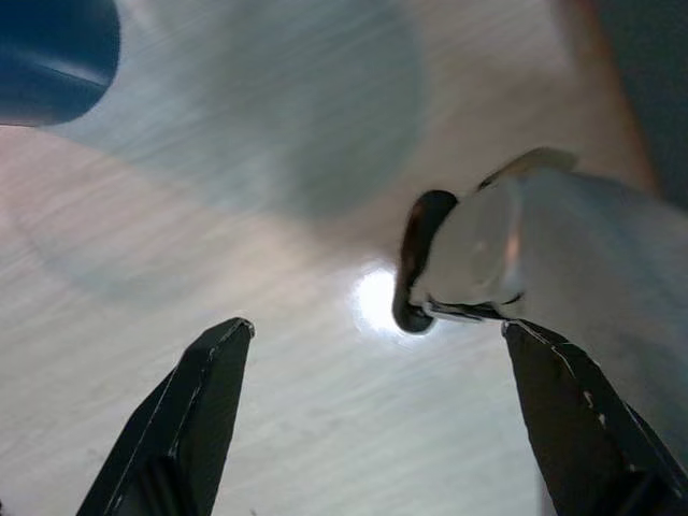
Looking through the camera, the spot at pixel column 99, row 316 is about 59.5 centimeters away.
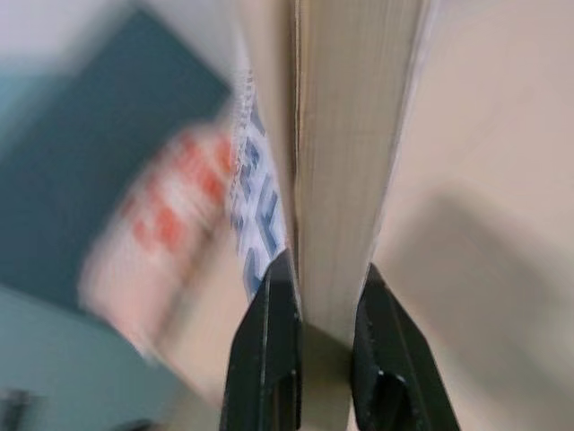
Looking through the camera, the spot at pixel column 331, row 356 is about 7.8 centimeters away.
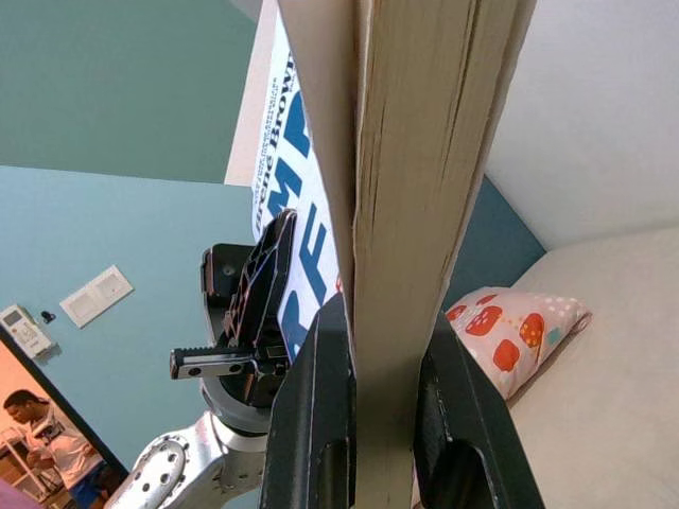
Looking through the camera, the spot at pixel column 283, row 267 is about 18.6 centimeters away.
